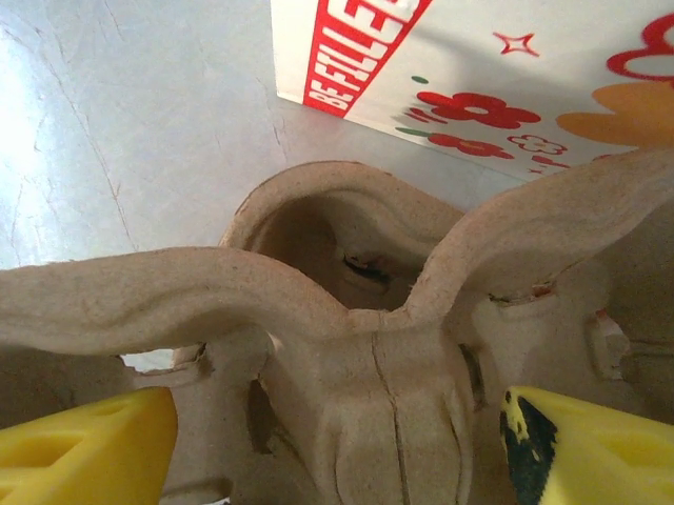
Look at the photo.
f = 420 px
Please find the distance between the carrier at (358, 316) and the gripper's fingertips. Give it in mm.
24 millimeters
